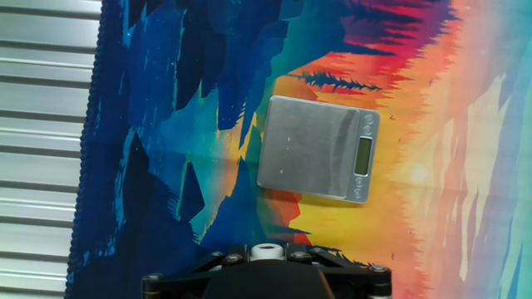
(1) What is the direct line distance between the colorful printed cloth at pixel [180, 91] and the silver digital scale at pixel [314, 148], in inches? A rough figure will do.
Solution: 6 in
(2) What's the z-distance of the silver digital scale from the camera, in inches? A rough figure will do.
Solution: 15 in
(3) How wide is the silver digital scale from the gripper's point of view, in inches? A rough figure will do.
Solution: 5 in
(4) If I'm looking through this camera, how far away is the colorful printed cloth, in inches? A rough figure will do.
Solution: 16 in
